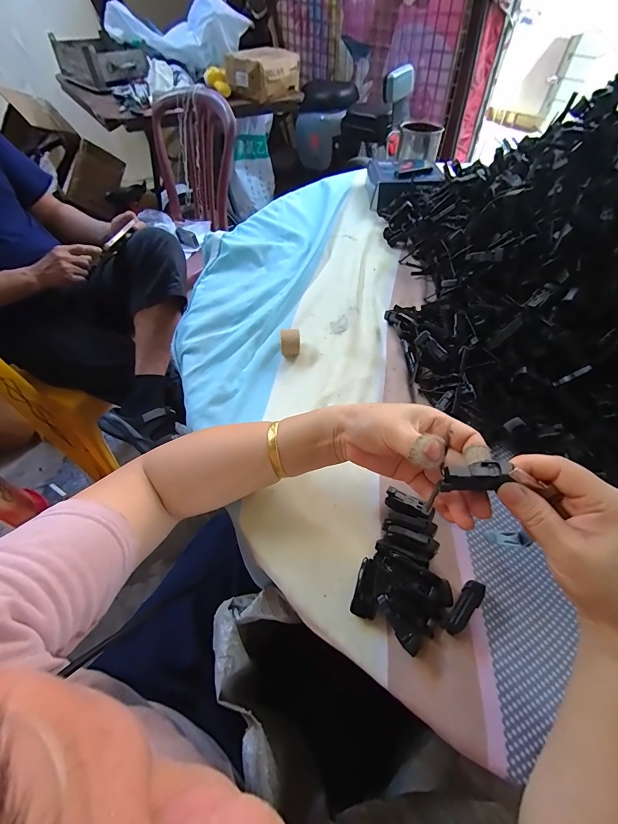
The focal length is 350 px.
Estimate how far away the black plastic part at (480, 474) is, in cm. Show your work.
Endpoints: (439, 483), (512, 479)
True size ≈ 5.0 cm
Size in the image = √((512 - 439)² + (483 - 479)²) = 73 px
Distance = focal length · true size / size in the image = 350 · 5.0 / 73 = 24.0 cm
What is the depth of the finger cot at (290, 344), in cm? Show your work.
Endpoints: (289, 328), (291, 360)
True size ≈ 4.2 cm
Size in the image = √((291 - 289)² + (360 - 328)²) = 32 px
Distance = focal length · true size / size in the image = 350 · 4.2 / 32 = 45.9 cm
